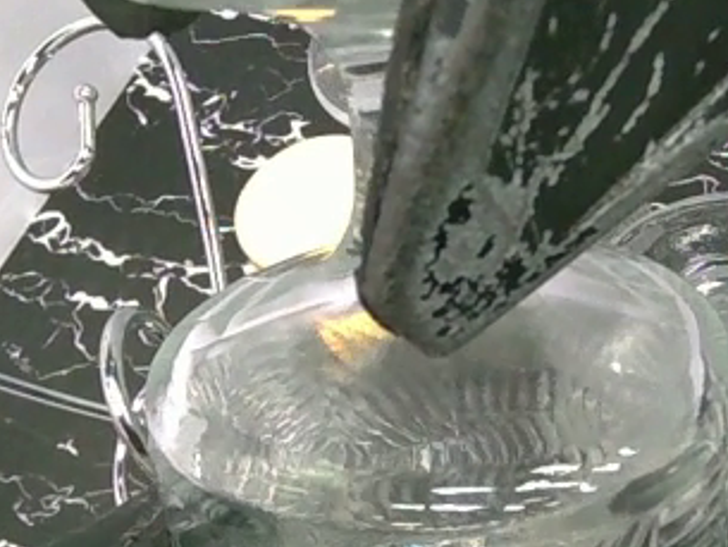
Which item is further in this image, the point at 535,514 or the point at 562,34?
the point at 535,514

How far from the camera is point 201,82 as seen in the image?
72.2 centimetres

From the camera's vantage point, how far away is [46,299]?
663mm

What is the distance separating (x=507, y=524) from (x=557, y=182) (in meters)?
0.03

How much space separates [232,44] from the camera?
733 millimetres

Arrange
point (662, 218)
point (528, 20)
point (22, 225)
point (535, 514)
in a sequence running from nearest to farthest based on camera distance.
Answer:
point (528, 20) < point (535, 514) < point (662, 218) < point (22, 225)

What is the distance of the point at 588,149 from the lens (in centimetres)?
7.0

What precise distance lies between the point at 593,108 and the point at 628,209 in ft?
0.04

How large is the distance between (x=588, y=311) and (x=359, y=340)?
0.085 feet

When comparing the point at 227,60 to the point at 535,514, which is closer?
the point at 535,514

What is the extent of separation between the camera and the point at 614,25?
0.206ft

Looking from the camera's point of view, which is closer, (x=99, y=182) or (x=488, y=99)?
(x=488, y=99)

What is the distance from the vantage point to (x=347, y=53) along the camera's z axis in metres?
0.09

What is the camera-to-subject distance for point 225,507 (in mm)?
94

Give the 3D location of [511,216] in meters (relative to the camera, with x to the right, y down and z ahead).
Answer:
(0.011, -0.004, 0.069)

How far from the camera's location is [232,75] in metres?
0.72

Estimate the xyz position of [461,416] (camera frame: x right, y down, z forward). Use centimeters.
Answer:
(1.0, 1.4, 9.2)

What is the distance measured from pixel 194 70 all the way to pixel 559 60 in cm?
69.6

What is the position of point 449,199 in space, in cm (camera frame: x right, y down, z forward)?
(0.6, -0.5, 6.5)

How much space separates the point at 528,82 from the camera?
2.43 inches

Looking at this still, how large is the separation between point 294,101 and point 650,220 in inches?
21.14

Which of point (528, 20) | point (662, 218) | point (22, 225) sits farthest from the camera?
point (22, 225)
